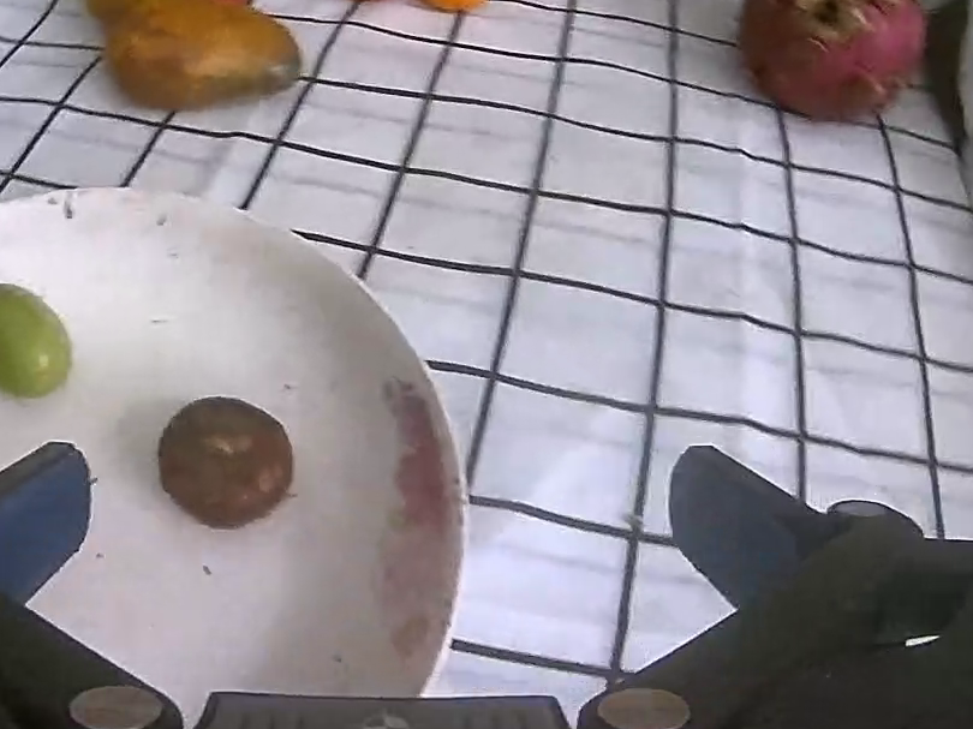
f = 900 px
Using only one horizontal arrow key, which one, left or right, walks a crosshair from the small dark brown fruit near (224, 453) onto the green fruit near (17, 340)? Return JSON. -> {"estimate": "left"}
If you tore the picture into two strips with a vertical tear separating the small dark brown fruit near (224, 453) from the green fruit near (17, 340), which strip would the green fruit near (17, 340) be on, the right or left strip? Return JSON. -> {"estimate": "left"}
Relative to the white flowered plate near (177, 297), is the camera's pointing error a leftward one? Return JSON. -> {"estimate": "no"}
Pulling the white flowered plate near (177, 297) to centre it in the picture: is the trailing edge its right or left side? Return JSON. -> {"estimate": "left"}
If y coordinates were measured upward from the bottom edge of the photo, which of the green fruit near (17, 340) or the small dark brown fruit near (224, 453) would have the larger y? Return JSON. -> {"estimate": "the green fruit"}
